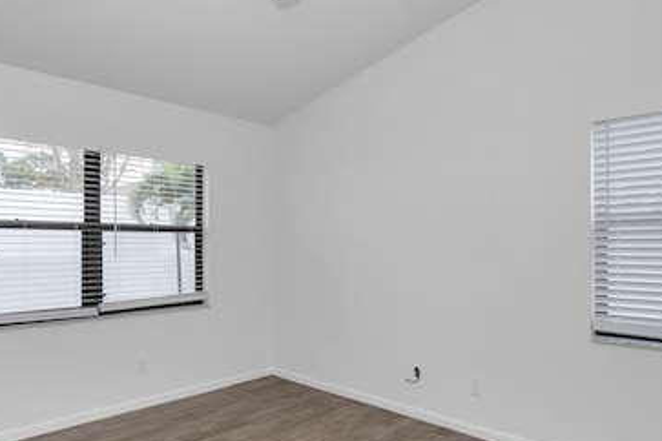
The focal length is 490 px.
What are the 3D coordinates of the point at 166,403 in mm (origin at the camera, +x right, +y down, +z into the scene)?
(-1372, 1535, 3937)

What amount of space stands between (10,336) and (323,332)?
246cm

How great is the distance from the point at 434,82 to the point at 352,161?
3.09 feet

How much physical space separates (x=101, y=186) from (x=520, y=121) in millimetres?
3028

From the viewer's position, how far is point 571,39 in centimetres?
313

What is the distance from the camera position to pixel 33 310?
3.31 metres

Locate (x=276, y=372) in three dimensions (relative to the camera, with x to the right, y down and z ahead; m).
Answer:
(-0.56, 1.55, 4.84)

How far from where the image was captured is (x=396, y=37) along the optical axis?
151 inches

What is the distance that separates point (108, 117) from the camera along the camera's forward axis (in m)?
3.76

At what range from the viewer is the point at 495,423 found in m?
3.27

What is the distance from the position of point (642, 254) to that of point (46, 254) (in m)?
3.81

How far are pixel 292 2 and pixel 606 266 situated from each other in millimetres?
2497

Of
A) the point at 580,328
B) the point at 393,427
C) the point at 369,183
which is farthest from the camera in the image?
the point at 369,183

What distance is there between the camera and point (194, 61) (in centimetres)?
365

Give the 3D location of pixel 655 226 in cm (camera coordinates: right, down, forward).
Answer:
(177, 5, 279)

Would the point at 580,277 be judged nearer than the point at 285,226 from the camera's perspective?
Yes

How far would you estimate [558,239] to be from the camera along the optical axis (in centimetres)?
307

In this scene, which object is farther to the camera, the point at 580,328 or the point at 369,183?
the point at 369,183

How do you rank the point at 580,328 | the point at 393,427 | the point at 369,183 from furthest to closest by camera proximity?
the point at 369,183 → the point at 393,427 → the point at 580,328

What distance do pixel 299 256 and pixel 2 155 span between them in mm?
2516

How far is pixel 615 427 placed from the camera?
2800 mm

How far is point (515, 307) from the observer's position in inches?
127
